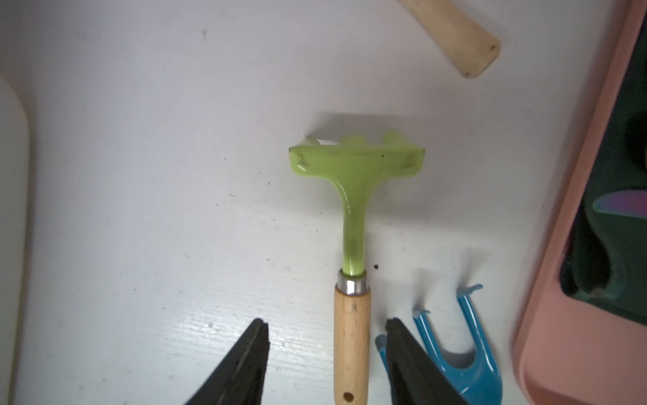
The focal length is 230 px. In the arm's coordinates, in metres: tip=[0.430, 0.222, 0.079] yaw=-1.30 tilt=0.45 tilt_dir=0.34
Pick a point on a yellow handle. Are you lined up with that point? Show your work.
Yellow handle: pixel (351, 305)
Spot straight below the gripper: (326, 276)
Error right in the picture ≈ 0.015 m
Error up in the picture ≈ -0.007 m
Picture right, in the arm's axes = (cos(yaw), sin(yaw)) = (cos(-1.30), sin(-1.30)) = (0.267, -0.964)
Picture up, in the arm's axes = (-sin(yaw), cos(yaw)) = (0.964, 0.267)
Move = error right · picture right + error up · picture up = 0.015 · (0.267, -0.964) + (-0.007) · (0.964, 0.267) = (-0.003, -0.016) m
New position = tip + move = (0.430, 0.222) + (-0.003, -0.016) = (0.427, 0.206) m
Distance to move = √((-0.003)² + (-0.016)²) = 0.016 m
Lined up (within 0.02 m)? 0.016 < 0.02, so yes
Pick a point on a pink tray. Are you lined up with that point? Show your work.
Pink tray: pixel (580, 349)
Spot straight below the gripper: (326, 276)
Error right in the picture ≈ 0.170 m
Error up in the picture ≈ -0.042 m
Picture right, in the arm's axes = (cos(yaw), sin(yaw)) = (cos(-1.30), sin(-1.30)) = (0.267, -0.964)
Picture up, in the arm's axes = (-sin(yaw), cos(yaw)) = (0.964, 0.267)
Move = error right · picture right + error up · picture up = 0.170 · (0.267, -0.964) + (-0.042) · (0.964, 0.267) = (0.005, -0.175) m
New position = tip + move = (0.430, 0.222) + (0.005, -0.175) = (0.435, 0.047) m
Distance to move = √(0.005² + (-0.175)²) = 0.175 m
Lined up (within 0.02 m)? 0.175 ≥ 0.02, so no
